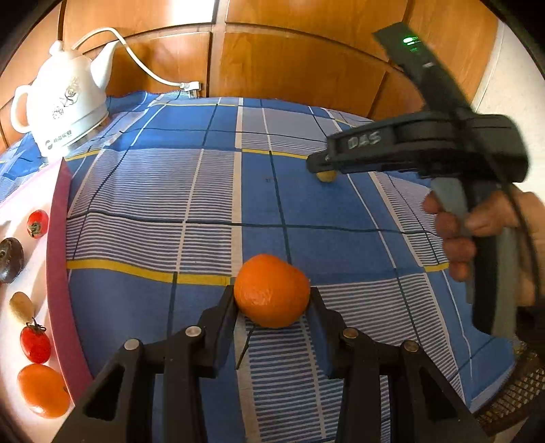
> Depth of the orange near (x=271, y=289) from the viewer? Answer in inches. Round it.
About 4 inches.
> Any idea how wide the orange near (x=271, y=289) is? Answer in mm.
Around 39 millimetres across.
